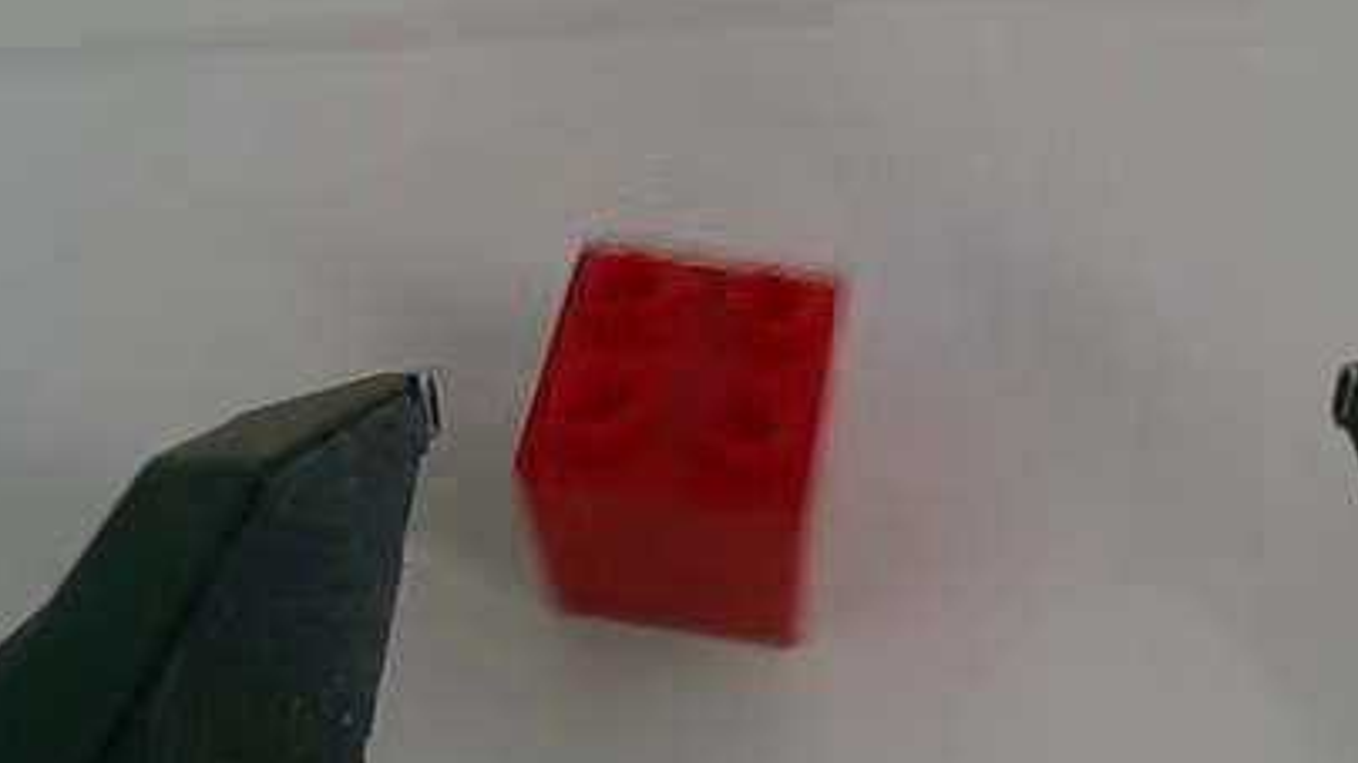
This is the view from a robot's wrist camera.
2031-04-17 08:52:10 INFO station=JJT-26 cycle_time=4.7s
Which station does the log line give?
The log line gives station JJT-26.
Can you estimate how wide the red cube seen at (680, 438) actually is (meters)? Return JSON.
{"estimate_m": 0.032}
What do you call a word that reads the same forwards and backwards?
It's called a palindrome.
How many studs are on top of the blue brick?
The brick is red, not blue; it has four studs.
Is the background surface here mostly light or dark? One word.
Light
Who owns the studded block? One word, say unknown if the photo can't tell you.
Unknown
